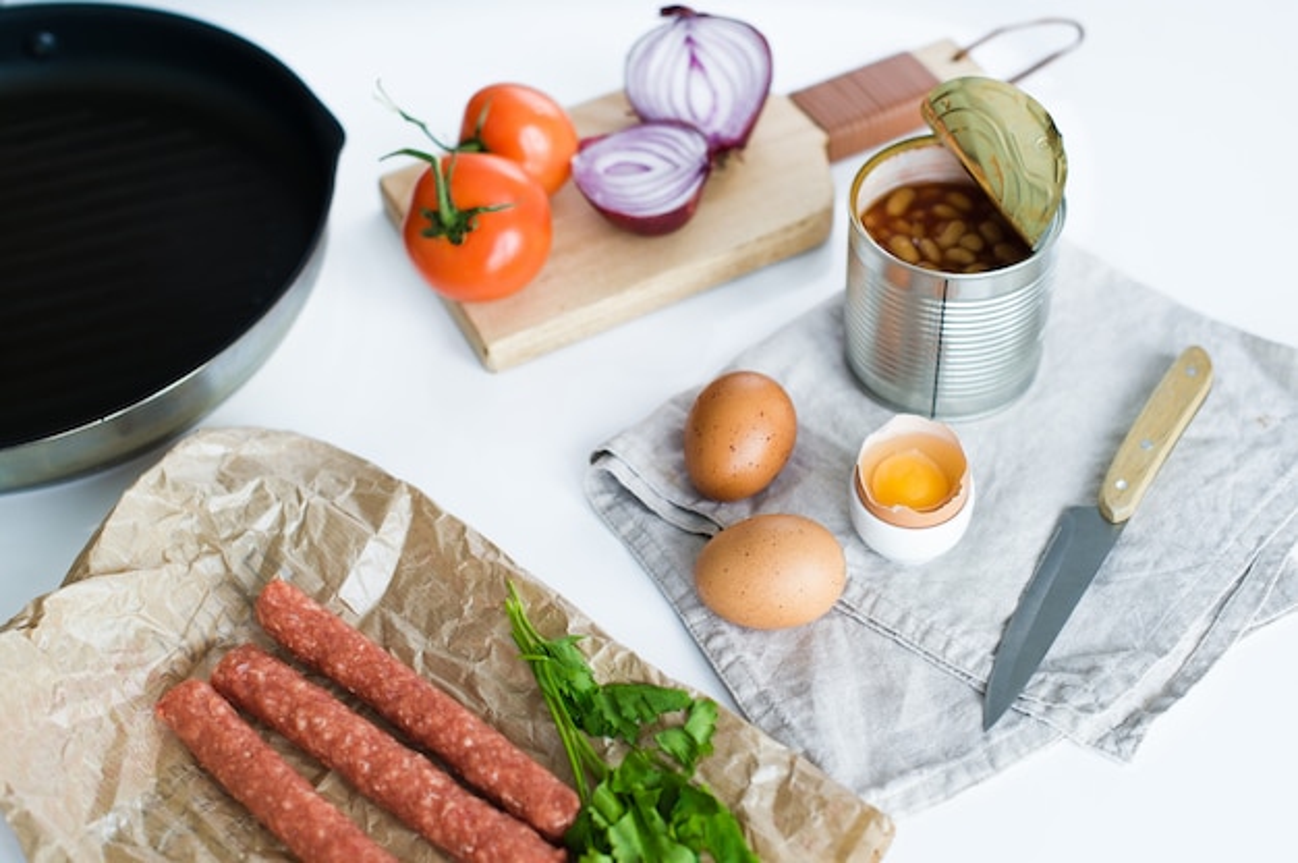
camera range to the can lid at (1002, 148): 31.8in
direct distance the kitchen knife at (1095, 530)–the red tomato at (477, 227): 11.0in
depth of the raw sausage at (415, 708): 30.4in
